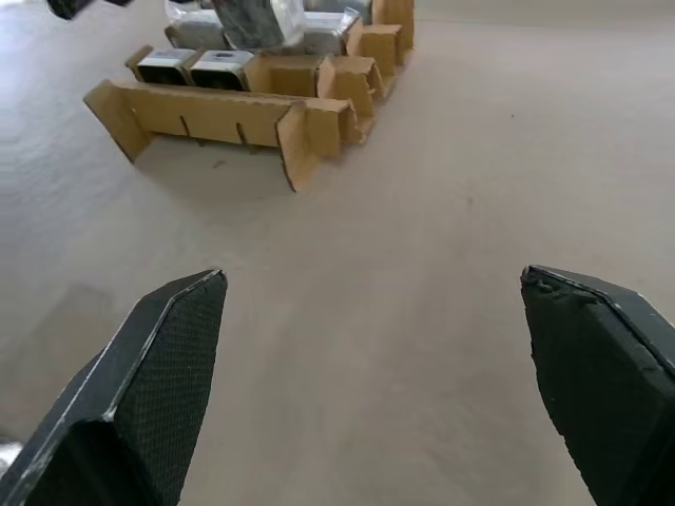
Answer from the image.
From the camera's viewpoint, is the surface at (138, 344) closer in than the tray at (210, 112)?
yes
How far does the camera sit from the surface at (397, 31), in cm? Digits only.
28.4
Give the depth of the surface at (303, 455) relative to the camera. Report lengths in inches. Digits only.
5.8
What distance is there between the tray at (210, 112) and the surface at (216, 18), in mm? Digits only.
80
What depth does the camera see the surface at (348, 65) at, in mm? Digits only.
263
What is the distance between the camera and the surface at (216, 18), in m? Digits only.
0.291
